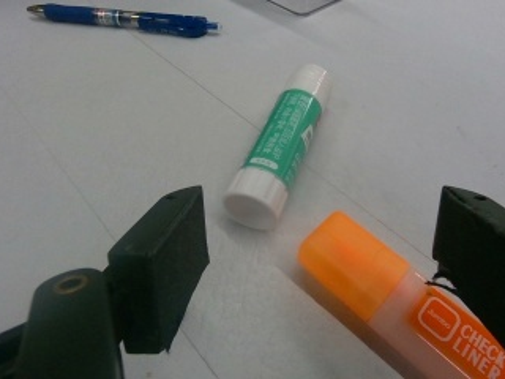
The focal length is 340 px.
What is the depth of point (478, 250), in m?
0.080
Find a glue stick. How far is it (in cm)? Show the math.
Position in the image: (256, 193)
Edges: (259, 136), (303, 154)
Size in the image = sqrt((303 - 259)**2 + (154 - 136)**2) = 48 px
Physical size ~ 2.1 cm
Distance from the camera = focal length * physical size / size in the image = 340 * 2.1 / 48 = 14.9 cm
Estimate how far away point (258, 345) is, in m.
0.125
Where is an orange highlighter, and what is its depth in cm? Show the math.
Position in the image: (433, 332)
Edges: (394, 349), (440, 292)
Size in the image = sqrt((440 - 394)**2 + (349 - 292)**2) = 73 px
Physical size ~ 2.5 cm
Distance from the camera = focal length * physical size / size in the image = 340 * 2.5 / 73 = 11.6 cm
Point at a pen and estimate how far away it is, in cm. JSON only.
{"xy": [191, 27], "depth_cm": 24.9}
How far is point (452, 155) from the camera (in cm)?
18.7
